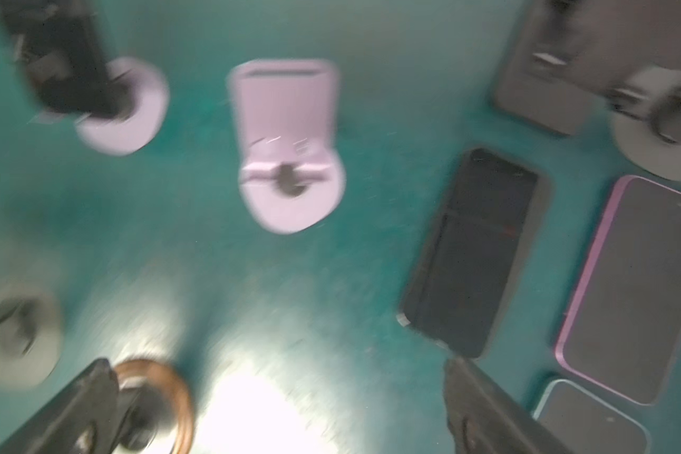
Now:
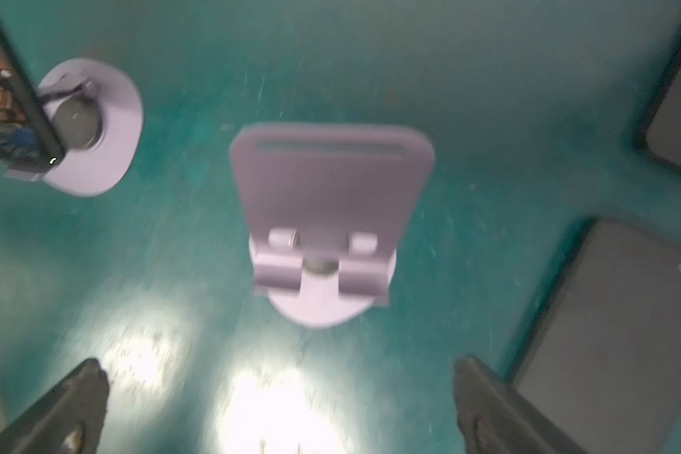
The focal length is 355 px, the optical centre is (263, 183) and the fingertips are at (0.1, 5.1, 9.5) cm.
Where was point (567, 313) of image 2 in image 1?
[454, 208]
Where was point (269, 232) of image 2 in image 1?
[254, 145]
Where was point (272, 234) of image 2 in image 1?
[256, 146]
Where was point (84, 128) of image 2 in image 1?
[126, 102]
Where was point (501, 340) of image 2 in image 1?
[414, 233]
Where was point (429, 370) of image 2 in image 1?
[367, 255]
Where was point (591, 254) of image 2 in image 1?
[467, 171]
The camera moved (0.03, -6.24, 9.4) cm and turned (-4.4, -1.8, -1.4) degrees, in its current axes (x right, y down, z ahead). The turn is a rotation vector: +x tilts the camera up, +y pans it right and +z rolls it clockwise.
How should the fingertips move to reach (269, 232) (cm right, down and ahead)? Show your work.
Match in image 1: (254, 145)
Lens distortion: small
With the camera's turn undone = (254, 145) rotated by (4.4, 1.8, 1.4) degrees = (266, 117)
Parallax in y = 117 - 232 = -115 px
Pixels from centre = 117 - 183 = -66 px
Depth = (focal length * move down - pixels from centre * move ahead) / parallax = (355 * (-6.24) - (-66) * 9.4) / (-115) = (-2215.2 - (-620.4)) / (-115) = -1594.8 / (-115) = 13.9 cm
Right of the camera = (x - centre x) * depth / focal length = (269 - 263) * 13.9 / 355 = 0.2 cm
Down from the camera = (y - centre y) * depth / focal length = (232 - 183) * 13.9 / 355 = 1.9 cm
From the fingertips = (right, down, depth) - fingertips = (0.2, 1.9, 13.9) - (0.1, 5.1, 9.5) = (0.1, -3.2, 4.4) cm
Would closing now pinch that exact spot? no
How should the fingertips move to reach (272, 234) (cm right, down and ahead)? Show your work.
Match in image 1: (256, 146)
Lens distortion: small
With the camera's turn undone = (256, 146) rotated by (4.4, 1.8, 1.4) degrees = (268, 118)
Parallax in y = 118 - 234 = -116 px
Pixels from centre = 118 - 183 = -65 px
Depth = (focal length * move down - pixels from centre * move ahead) / parallax = (355 * (-6.24) - (-65) * 9.4) / (-116) = (-2215.2 - (-611)) / (-116) = -1604.2 / (-116) = 13.8 cm
Right of the camera = (x - centre x) * depth / focal length = (272 - 263) * 13.8 / 355 = 0.3 cm
Down from the camera = (y - centre y) * depth / focal length = (234 - 183) * 13.8 / 355 = 2.0 cm
From the fingertips = (right, down, depth) - fingertips = (0.3, 2.0, 13.8) - (0.1, 5.1, 9.5) = (0.2, -3.1, 4.3) cm
Would closing now pinch that exact spot? no
